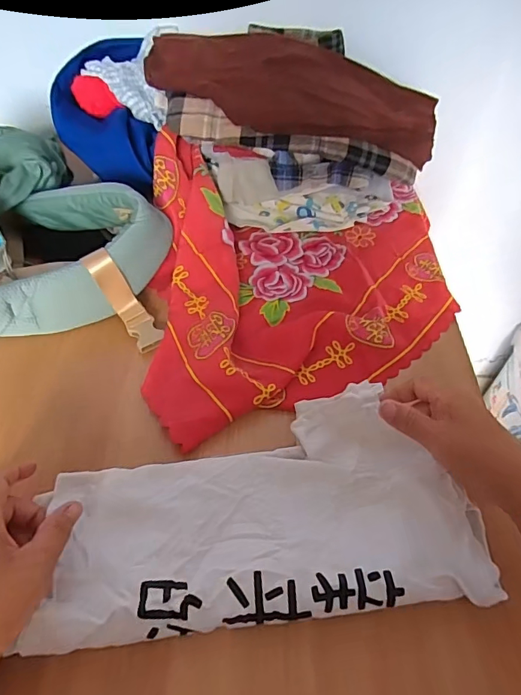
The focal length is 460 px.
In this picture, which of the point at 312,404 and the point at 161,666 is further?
the point at 312,404

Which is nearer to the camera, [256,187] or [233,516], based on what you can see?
[233,516]

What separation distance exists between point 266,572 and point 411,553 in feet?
0.361

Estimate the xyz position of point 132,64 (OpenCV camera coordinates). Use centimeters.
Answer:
(-18.3, -40.3, 64.9)

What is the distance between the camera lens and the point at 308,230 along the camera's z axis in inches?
25.05

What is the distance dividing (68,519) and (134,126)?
0.485 metres

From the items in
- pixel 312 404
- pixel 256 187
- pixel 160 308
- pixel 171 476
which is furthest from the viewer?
pixel 256 187

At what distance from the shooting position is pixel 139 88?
0.624 metres

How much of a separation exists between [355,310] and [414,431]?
0.207 meters

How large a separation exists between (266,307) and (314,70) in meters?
0.338

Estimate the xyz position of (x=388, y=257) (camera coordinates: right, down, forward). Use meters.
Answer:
(0.173, -0.121, 0.614)

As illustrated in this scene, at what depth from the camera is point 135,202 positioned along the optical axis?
50.6 centimetres

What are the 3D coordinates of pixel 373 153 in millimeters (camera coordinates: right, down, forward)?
(146, -249, 585)

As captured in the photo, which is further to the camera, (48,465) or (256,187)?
(256,187)

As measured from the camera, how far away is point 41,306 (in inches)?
18.72

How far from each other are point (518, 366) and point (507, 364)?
0.332 ft

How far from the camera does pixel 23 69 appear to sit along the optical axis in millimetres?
840

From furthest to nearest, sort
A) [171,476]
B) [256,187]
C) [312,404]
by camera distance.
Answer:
1. [256,187]
2. [312,404]
3. [171,476]

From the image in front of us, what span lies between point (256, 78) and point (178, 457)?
442mm

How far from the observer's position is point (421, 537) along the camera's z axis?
1.149 ft

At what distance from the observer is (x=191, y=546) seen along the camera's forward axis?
343mm

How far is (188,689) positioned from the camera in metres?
0.304

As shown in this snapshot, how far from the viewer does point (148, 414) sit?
44.2cm
